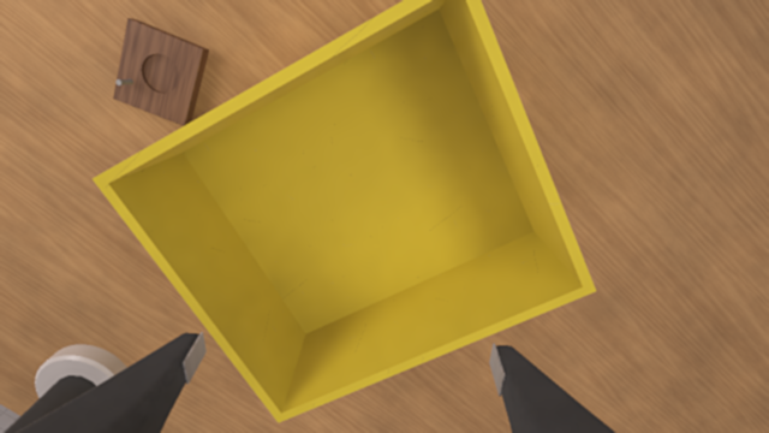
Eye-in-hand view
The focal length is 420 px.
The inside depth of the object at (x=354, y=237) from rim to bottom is 10 cm.
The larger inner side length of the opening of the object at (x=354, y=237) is 24 cm.
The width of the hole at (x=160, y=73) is 3 cm.
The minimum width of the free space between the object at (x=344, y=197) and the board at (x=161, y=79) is 1 cm.
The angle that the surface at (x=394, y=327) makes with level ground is 90°.
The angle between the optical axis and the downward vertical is 20°.
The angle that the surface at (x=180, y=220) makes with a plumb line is 0°.
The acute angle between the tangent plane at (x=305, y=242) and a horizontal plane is 0°.
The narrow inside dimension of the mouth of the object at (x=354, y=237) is 20 cm.
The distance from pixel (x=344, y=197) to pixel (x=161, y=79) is 17 cm.
